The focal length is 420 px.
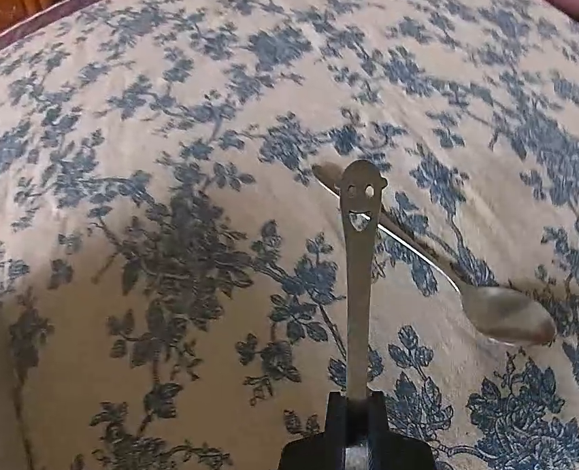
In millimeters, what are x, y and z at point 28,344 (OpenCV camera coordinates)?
(-135, 48, 177)

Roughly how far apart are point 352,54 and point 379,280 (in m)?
0.195

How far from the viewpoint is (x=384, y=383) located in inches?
6.01

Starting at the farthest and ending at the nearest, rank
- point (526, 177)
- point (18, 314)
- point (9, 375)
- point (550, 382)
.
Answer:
1. point (526, 177)
2. point (18, 314)
3. point (9, 375)
4. point (550, 382)

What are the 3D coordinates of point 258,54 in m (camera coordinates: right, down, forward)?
(-0.028, -0.140, 0.303)

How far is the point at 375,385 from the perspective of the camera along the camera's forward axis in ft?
0.500

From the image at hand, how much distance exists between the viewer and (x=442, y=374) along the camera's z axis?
152 mm

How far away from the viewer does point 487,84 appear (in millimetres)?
268

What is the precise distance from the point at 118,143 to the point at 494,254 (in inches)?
9.19

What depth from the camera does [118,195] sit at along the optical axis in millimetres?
226

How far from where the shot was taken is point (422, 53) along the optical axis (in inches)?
11.61

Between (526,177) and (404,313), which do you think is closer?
(404,313)

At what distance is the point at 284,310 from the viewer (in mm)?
176

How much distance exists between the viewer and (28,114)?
0.302 meters

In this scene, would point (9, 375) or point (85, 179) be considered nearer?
point (9, 375)

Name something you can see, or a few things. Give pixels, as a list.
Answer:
- steel spoon [357, 274]

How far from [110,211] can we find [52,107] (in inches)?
6.31

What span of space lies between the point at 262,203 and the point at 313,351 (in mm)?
82
